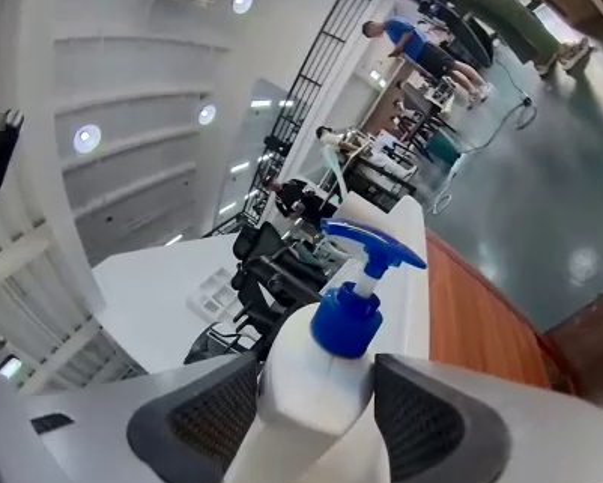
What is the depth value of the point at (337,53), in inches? 186.5
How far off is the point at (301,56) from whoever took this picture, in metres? 5.058
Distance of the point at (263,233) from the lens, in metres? 1.767
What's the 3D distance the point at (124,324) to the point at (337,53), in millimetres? 7101
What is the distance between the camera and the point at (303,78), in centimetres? 542.8
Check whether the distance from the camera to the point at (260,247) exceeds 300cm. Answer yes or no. No.
